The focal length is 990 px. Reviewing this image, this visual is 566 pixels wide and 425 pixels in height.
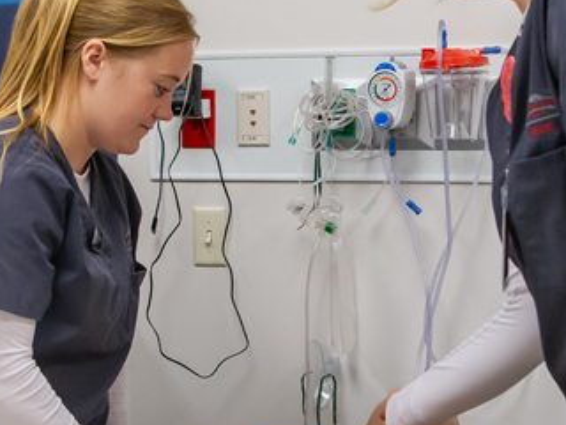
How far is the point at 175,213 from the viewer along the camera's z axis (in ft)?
7.09

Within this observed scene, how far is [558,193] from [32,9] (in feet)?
2.57

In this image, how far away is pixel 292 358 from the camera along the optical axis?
2.12m

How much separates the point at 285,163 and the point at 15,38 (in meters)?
0.81

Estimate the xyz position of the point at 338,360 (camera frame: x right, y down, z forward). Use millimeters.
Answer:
(117, 306, 2069)

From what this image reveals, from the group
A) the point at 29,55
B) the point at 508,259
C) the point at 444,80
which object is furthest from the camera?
the point at 444,80

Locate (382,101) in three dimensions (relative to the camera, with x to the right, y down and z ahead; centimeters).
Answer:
(20, -22, 194)

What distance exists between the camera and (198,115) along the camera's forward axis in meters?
2.10

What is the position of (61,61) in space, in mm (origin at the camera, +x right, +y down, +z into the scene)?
(-298, -204, 1349)

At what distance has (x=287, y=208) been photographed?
2.09 m

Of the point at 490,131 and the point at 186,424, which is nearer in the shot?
the point at 490,131

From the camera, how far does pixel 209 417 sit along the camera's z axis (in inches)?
85.9

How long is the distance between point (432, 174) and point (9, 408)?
1.06 metres

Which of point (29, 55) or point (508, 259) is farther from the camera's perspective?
point (29, 55)

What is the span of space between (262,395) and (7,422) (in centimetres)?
99

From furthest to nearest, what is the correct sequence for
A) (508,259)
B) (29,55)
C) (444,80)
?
(444,80) > (29,55) > (508,259)

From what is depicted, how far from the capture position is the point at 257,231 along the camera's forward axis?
2117 millimetres

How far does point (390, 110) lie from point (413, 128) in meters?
0.08

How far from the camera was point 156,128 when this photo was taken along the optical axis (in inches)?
83.8

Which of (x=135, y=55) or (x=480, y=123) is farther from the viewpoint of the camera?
(x=480, y=123)

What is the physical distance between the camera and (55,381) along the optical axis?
4.36ft

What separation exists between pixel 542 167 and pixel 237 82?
125cm

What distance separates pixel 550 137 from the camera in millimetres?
910
